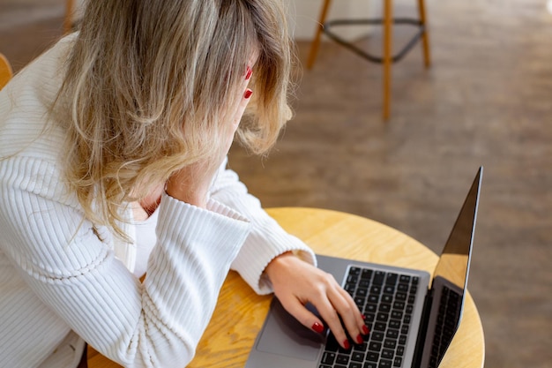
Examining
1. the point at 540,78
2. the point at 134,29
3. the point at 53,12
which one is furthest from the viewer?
the point at 53,12

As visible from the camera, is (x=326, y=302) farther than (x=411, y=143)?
No

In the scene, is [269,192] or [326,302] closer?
[326,302]

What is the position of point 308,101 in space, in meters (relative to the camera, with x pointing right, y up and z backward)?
(0.13, 0.33, -2.94)

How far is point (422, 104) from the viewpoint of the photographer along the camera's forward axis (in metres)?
2.90

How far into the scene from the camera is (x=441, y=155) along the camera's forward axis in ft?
8.53

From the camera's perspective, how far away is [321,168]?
2566mm

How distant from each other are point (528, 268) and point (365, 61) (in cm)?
140

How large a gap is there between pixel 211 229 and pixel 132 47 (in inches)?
10.9

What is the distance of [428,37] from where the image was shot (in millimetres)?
3098

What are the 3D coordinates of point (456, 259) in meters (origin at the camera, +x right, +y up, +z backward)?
(0.25, -0.10, -1.01)

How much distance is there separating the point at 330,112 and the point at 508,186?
2.49 ft

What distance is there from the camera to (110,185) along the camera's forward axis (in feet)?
2.97

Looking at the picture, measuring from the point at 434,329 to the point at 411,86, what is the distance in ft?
6.98

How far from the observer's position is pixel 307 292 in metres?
1.09

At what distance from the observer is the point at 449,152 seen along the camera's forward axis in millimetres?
2613

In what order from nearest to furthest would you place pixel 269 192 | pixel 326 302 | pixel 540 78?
pixel 326 302 → pixel 269 192 → pixel 540 78

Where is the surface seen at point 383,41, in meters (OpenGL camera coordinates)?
(0.50, 0.66, -3.41)

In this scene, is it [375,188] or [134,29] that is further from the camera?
[375,188]

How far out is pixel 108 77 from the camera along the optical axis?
0.84 metres

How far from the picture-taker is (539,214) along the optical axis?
2338mm

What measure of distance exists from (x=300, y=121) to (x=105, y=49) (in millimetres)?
2004

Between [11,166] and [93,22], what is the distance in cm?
20
